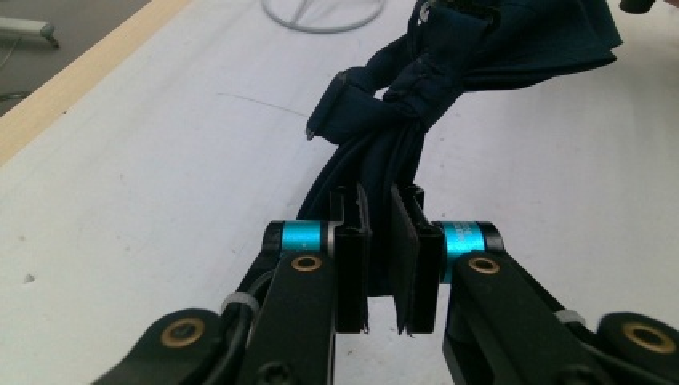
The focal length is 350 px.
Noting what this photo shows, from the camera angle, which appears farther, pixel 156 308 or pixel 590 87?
pixel 590 87

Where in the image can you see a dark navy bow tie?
[447, 89]

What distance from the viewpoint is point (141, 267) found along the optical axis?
224 millimetres

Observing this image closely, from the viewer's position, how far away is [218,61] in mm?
330

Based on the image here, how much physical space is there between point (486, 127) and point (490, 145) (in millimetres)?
19

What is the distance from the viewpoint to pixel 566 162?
0.878ft

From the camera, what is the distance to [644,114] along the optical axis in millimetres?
296

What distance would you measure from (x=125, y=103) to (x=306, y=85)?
0.159m

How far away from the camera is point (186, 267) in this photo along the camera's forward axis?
223 mm

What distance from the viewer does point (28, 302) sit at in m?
0.212

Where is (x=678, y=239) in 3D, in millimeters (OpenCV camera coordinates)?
(229, 32, 233)

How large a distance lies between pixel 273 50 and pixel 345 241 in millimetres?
309

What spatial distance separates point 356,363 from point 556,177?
0.199 meters

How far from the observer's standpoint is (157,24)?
36.6cm

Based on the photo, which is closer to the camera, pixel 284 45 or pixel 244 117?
pixel 244 117

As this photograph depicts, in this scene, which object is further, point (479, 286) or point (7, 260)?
point (7, 260)

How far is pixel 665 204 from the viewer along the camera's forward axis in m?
0.248

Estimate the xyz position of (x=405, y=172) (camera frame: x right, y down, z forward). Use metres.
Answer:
(0.017, -0.005, 0.092)
